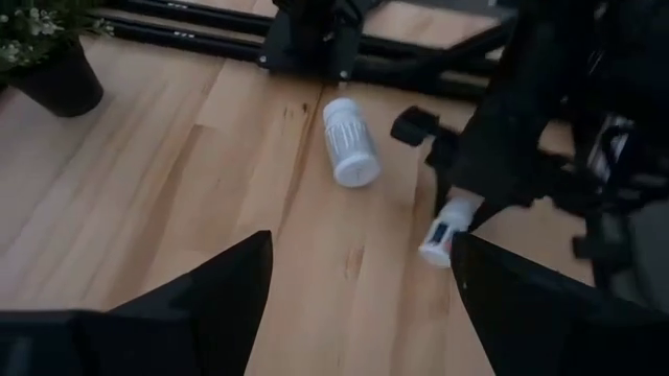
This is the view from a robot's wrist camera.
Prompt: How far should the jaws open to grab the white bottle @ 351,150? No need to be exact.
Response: 5 centimetres

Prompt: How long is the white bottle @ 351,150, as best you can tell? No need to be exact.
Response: 10 centimetres

